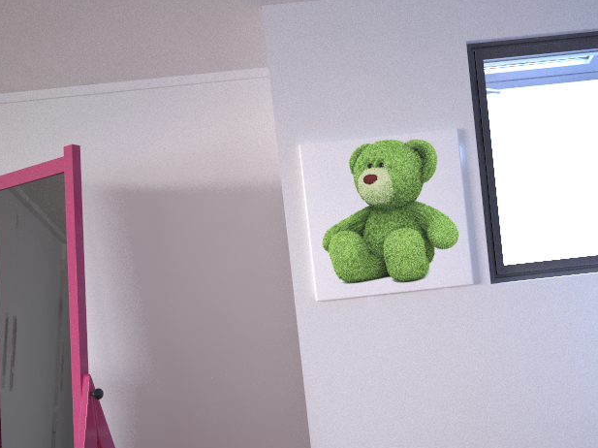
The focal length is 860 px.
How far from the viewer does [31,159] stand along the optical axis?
2.86 meters

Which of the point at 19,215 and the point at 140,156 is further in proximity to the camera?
the point at 140,156

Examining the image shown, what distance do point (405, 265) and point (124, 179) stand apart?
995 mm

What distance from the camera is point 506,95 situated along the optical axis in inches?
98.6

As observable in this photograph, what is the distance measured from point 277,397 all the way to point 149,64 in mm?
1121

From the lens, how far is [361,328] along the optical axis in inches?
95.2

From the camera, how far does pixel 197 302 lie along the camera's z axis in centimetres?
281

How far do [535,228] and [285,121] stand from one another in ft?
2.58

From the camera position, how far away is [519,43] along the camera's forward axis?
2491 millimetres

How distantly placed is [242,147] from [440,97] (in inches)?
27.7

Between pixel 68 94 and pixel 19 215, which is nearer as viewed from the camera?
pixel 19 215

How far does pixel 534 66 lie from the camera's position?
2.51 meters

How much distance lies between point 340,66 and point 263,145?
0.47 meters

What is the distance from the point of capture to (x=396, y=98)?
245 cm

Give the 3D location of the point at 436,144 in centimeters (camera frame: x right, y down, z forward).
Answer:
(39, -22, 243)

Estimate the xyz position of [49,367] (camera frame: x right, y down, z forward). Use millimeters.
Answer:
(-669, 387, 2343)

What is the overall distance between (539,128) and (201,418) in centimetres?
140

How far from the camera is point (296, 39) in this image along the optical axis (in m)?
2.47

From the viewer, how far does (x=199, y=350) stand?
2799mm

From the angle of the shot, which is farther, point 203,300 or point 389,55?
point 203,300

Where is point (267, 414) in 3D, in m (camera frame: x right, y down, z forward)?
(-0.11, 0.62, 2.78)
